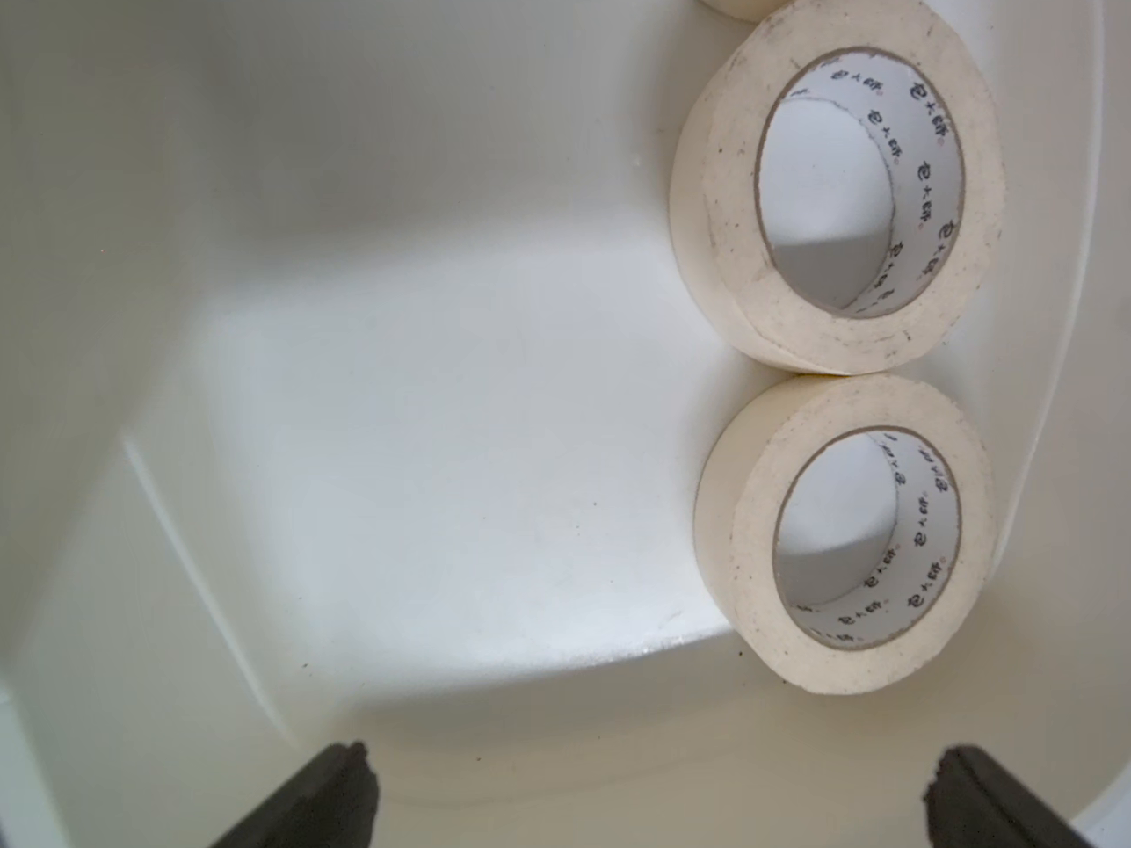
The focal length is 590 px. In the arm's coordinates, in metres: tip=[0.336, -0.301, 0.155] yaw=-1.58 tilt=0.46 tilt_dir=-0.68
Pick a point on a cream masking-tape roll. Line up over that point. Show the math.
Cream masking-tape roll: at (853, 47)
Spot straight below the gripper: (550, 546)
Error right in the picture ≈ 0.096 m
Error up in the picture ≈ 0.159 m
Picture right, in the arm's axes = (cos(yaw), sin(yaw)) = (cos(-1.58), sin(-1.58)) = (-0.009, -1.000)
Picture up, in the arm's axes = (-sin(yaw), cos(yaw)) = (1.000, -0.009)
Move = error right × picture right + error up × picture up = 0.096 × (-0.009, -1.000) + 0.159 × (1.000, -0.009) = (0.158, -0.097) m
New position = tip + move = (0.336, -0.301) + (0.158, -0.097) = (0.494, -0.398) m
Length of the move = √(0.158² + (-0.097)²) = 0.185 m
Lined up to begin with (within 0.02 m)? 0.185 ≥ 0.02, so no
